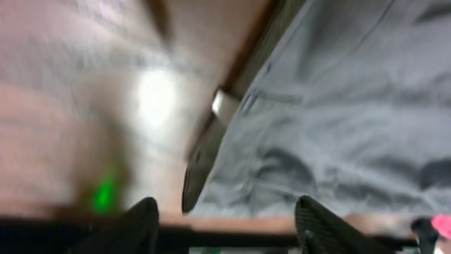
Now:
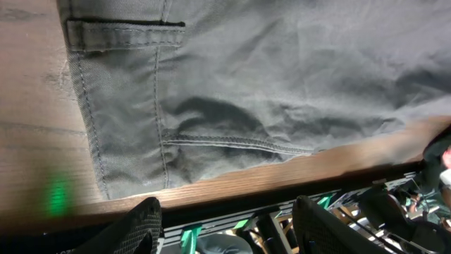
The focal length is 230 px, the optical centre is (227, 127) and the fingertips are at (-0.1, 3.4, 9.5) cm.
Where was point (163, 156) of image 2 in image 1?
[241, 190]
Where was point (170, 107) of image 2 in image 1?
[262, 152]
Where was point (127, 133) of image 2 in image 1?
[231, 168]
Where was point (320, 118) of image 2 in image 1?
[360, 184]
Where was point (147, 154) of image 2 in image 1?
[235, 187]
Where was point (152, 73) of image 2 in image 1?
[265, 127]
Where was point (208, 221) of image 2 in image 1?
[226, 249]
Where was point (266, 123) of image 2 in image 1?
[318, 178]
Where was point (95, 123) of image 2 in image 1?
[219, 158]
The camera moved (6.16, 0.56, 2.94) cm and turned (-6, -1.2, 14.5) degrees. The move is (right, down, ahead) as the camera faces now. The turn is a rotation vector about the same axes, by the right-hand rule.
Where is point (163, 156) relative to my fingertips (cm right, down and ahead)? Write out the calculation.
Same point in image 1: (241, 190)
Lens distortion: small
Corrected for the turn = (241, 190) rotated by (6, 1.2, -14.5) degrees = (257, 159)
Shift in x = 257 − 163 = 94 px
Pixels from centre = 257 − 227 = 30 px
Depth = (focal length × move right − pixels from centre × move ahead) ÷ shift = (230 × 6.16 − 30 × 2.94) ÷ 94 = (1416.8 − 88.2) ÷ 94 = 1328.6 ÷ 94 = 14.1 cm
Right of the camera = (x − centre x) × depth ÷ focal length = (163 − 227) × 14.1 ÷ 230 = -3.9 cm
Down from the camera = (y − centre y) × depth ÷ focal length = (156 − 127) × 14.1 ÷ 230 = 1.8 cm
Offset = (right, down, depth) − fingertips = (-3.9, 1.8, 14.1) − (-0.1, 3.4, 9.5) = (-3.8, -1.6, 4.6) cm
Would closing now pinch that exact spot? no
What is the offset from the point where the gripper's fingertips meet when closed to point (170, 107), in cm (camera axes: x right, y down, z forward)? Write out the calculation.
Same point in image 1: (262, 152)
Lens distortion: small
Corrected for the turn = (262, 152) rotated by (6, 1.2, -14.5) degrees = (269, 118)
Shift in x = 269 − 170 = 99 px
Pixels from centre = 269 − 227 = 42 px
Depth = (focal length × move right − pixels from centre × move ahead) ÷ shift = (230 × 6.16 − 42 × 2.94) ÷ 99 = (1416.8 − 123.48) ÷ 99 = 1293.32 ÷ 99 = 13.1 cm
Right of the camera = (x − centre x) × depth ÷ focal length = (170 − 227) × 13.1 ÷ 230 = -3.2 cm
Down from the camera = (y − centre y) × depth ÷ focal length = (107 − 127) × 13.1 ÷ 230 = -1.1 cm
Offset = (right, down, depth) − fingertips = (-3.2, -1.1, 13.1) − (-0.1, 3.4, 9.5) = (-3.1, -4.5, 3.6) cm
Would closing now pinch that exact spot? no
